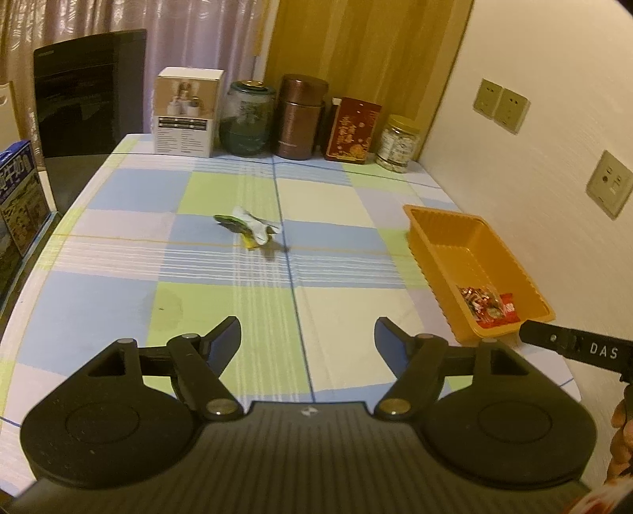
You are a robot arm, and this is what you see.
(1) what depth is the spot at (x=351, y=40) at
Solution: I'd say 23 inches.
(2) Which one is farther, camera-wise: the spot at (x=234, y=193) or the brown canister seen at (x=302, y=117)?
Solution: The brown canister seen at (x=302, y=117) is further.
(3) Is the dark chair seen at (x=89, y=99) less than 50 inches out from the lens? Write 1 for yes and 0 for no.
Solution: 1
(4) How far does the camera sit from the red tin seen at (x=352, y=131)?
Solution: Roughly 26 inches from the viewpoint.
(5) Need depth of the white box seen at (x=186, y=113) from the camera.
Solution: Maybe 21 inches.
(6) What's the camera's distance to the spot at (x=534, y=416)?
Solution: I'd estimate 2 inches.
(7) how far the white box seen at (x=186, y=113) from the dark chair seen at (x=89, y=99)
Solution: That's roughly 16 inches.
(8) Which one's further back, the spot at (x=499, y=281) or the spot at (x=350, y=477)?
Solution: I think the spot at (x=499, y=281).
